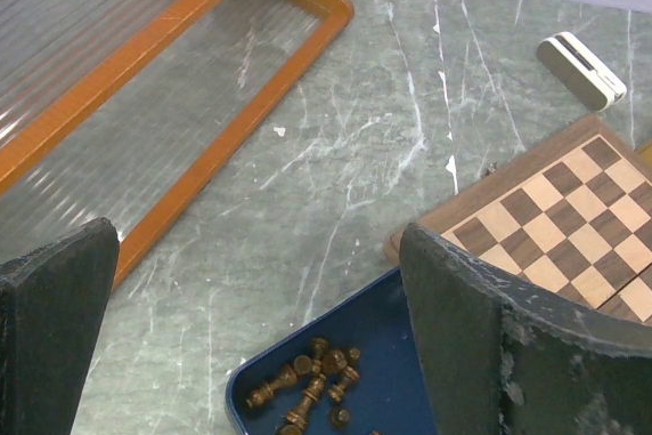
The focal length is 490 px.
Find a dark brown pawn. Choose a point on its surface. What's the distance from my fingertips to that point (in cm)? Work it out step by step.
Where the fingertips would meet: at (256, 229), depth ≈ 14.9 cm
Dark brown pawn: at (286, 379), depth ≈ 36.7 cm
Forward = object depth - fingertip depth = 36.7 - 14.9 = 21.8 cm
Right of the fingertips ≈ 1.3 cm
Down from the fingertips ≈ 13.8 cm
Distance = √(forward² + right² + down²) = √(21.8² + 1.3² + 13.8²) = 25.8 cm
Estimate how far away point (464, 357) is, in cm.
9.7
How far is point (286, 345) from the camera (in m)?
0.361
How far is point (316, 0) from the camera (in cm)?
56.4
